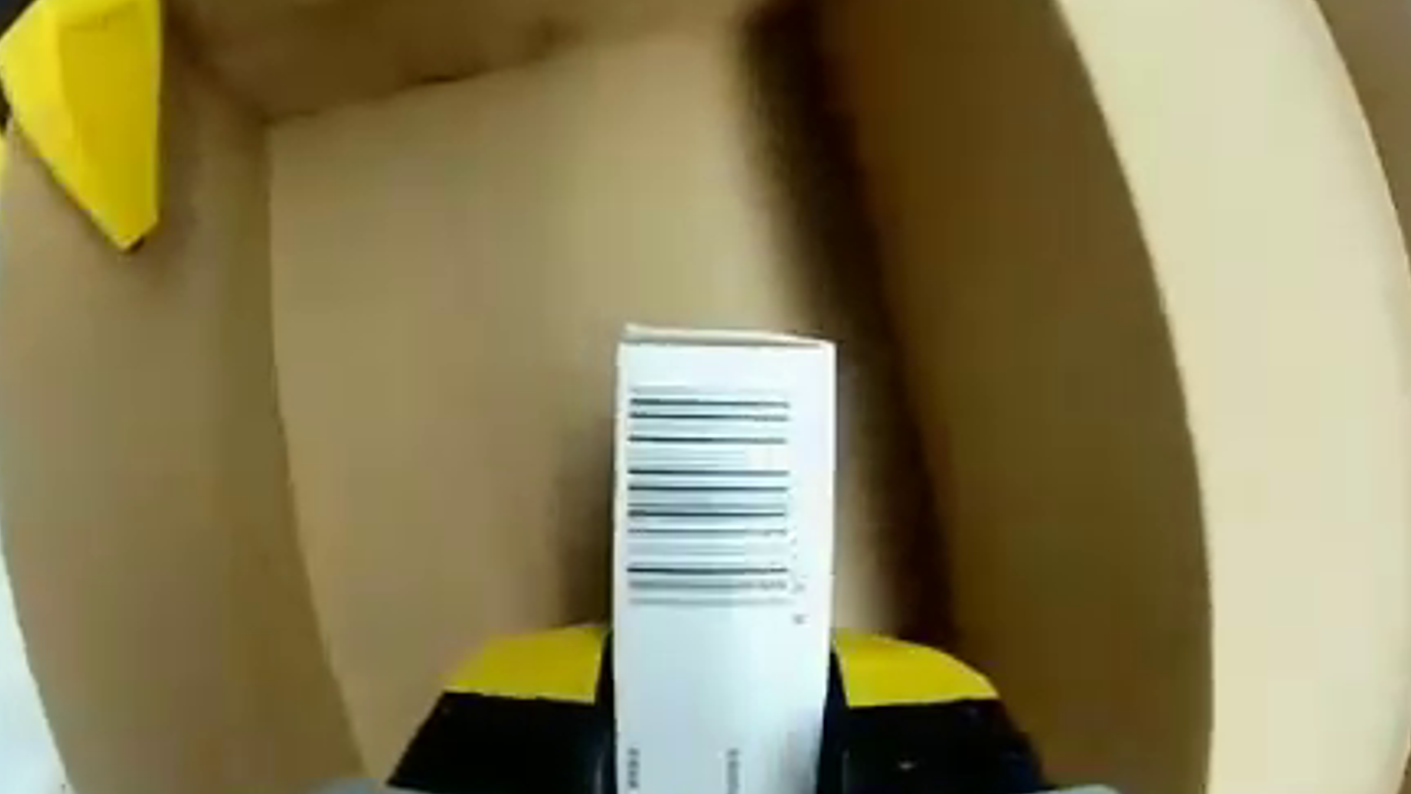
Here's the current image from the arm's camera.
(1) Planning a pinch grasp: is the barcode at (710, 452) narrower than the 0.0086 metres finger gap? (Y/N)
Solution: N
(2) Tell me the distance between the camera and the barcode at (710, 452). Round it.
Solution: 0.08 metres
